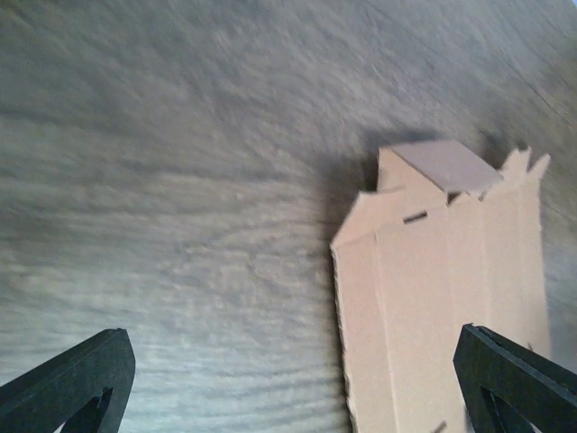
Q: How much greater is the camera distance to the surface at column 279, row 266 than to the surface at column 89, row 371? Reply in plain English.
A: The camera's distance to the surface at column 279, row 266 is greater than its distance to the surface at column 89, row 371 by 11.9 cm.
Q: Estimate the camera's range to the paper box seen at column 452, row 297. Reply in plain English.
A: Measured from the camera, the paper box seen at column 452, row 297 is 29.7 cm away.
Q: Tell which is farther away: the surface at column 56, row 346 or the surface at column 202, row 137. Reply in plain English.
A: From the camera's viewpoint, the farther of the surface at column 56, row 346 and the surface at column 202, row 137 is the surface at column 202, row 137.
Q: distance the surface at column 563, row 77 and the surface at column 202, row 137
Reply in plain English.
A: The surface at column 202, row 137 lies at a distance from the surface at column 563, row 77 of about 50.6 cm.
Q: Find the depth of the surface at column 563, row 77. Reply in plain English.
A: Relative to the camera, the surface at column 563, row 77 sits at a depth of 45.1 cm.
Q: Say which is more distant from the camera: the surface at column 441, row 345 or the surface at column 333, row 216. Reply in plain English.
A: Measured from the camera, the farther of the surface at column 441, row 345 and the surface at column 333, row 216 is the surface at column 441, row 345.
